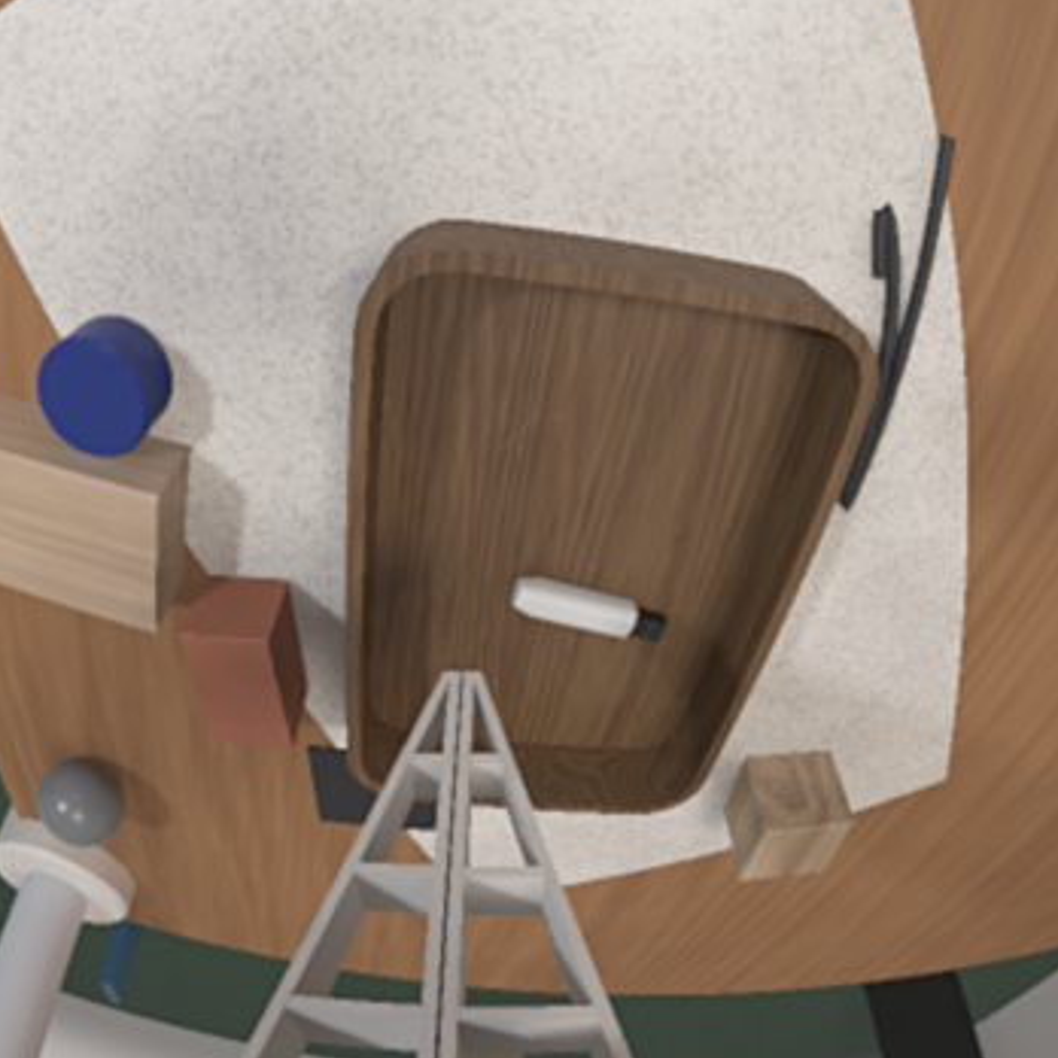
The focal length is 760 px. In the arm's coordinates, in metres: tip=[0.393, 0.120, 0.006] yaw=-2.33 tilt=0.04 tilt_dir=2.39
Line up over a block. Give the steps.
Block: at (247, 661)
Going straight down, the gripper lands at: (474, 501)
Error right in the image ≈ -0.071 m
Error up in the image ≈ -0.041 m
Image right, in the arm's axes = (cos(yaw), sin(yaw)) = (cos(-2.33), sin(-2.33)) = (-0.688, -0.725)
Image up, in the arm's axes = (-sin(yaw), cos(yaw)) = (0.725, -0.688)
Move = error right × image right + error up × image up = -0.071 × (-0.688, -0.725) + (-0.041) × (0.725, -0.688) = (0.019, 0.080) m
New position = tip + move = (0.393, 0.120) + (0.019, 0.080) = (0.412, 0.200) m
Distance to move = √(0.019² + 0.080²) = 0.082 m
Lined up before the move (within 0.02 m)? 0.082 ≥ 0.02, so no
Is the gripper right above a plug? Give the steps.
Plug: at (588, 609)
Going straight down, the gripper lands at: (474, 501)
Error right in the image ≈ 0.034 m
Error up in the image ≈ -0.033 m
Image right, in the arm's axes = (cos(yaw), sin(yaw)) = (cos(-2.33), sin(-2.33)) = (-0.688, -0.725)
Image up, in the arm's axes = (-sin(yaw), cos(yaw)) = (0.725, -0.688)
Move = error right × image right + error up × image up = 0.034 × (-0.688, -0.725) + (-0.033) × (0.725, -0.688) = (-0.047, -0.002) m
New position = tip + move = (0.393, 0.120) + (-0.047, -0.002) = (0.346, 0.118) m
Distance to move = √((-0.047)² + (-0.002)²) = 0.047 m
Lined up (within 0.02 m)? 0.047 ≥ 0.02, so no
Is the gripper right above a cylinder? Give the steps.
Cylinder: at (104, 384)
Going straight down, the gripper lands at: (474, 501)
Error right in the image ≈ -0.098 m
Error up in the image ≈ 0.049 m
Image right, in the arm's axes = (cos(yaw), sin(yaw)) = (cos(-2.33), sin(-2.33)) = (-0.688, -0.725)
Image up, in the arm's axes = (-sin(yaw), cos(yaw)) = (0.725, -0.688)
Move = error right × image right + error up × image up = -0.098 × (-0.688, -0.725) + 0.049 × (0.725, -0.688) = (0.103, 0.037) m
New position = tip + move = (0.393, 0.120) + (0.103, 0.037) = (0.496, 0.157) m
Distance to move = √(0.103² + 0.037²) = 0.109 m
Lined up (within 0.02 m)? 0.109 ≥ 0.02, so no
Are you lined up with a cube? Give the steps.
Cube: at (785, 813)
Going straight down, the gripper lands at: (474, 501)
Error right in the image ≈ 0.120 m
Error up in the image ≈ -0.130 m
Image right, in the arm's axes = (cos(yaw), sin(yaw)) = (cos(-2.33), sin(-2.33)) = (-0.688, -0.725)
Image up, in the arm's axes = (-sin(yaw), cos(yaw)) = (0.725, -0.688)
Move = error right × image right + error up × image up = 0.120 × (-0.688, -0.725) + (-0.130) × (0.725, -0.688) = (-0.177, 0.002) m
New position = tip + move = (0.393, 0.120) + (-0.177, 0.002) = (0.216, 0.122) m
Distance to move = √((-0.177)² + 0.002²) = 0.177 m
Lined up (within 0.02 m)? 0.177 ≥ 0.02, so no
